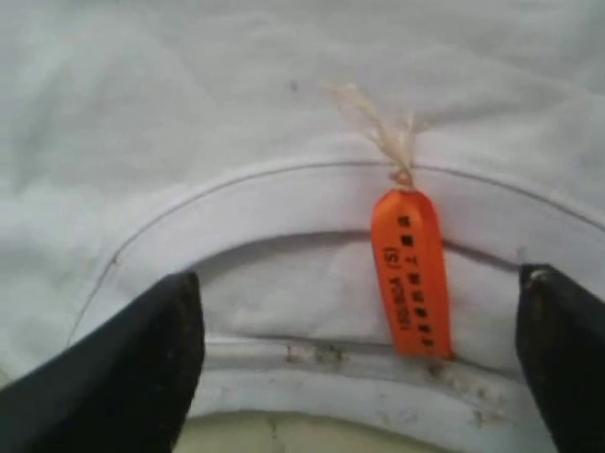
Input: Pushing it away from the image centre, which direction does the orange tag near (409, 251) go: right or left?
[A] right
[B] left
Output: A
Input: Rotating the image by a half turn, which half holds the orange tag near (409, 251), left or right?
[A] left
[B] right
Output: A
